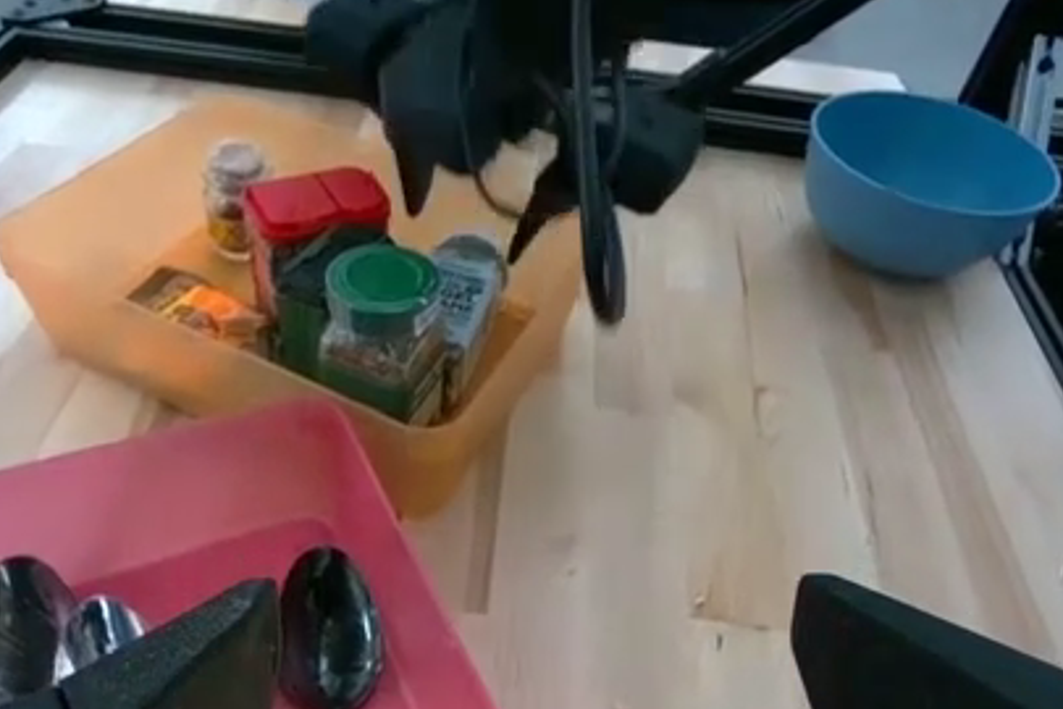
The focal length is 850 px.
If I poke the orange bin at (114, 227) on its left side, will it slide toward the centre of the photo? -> yes
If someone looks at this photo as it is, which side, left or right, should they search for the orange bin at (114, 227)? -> left
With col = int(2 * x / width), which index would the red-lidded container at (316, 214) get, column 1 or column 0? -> column 0
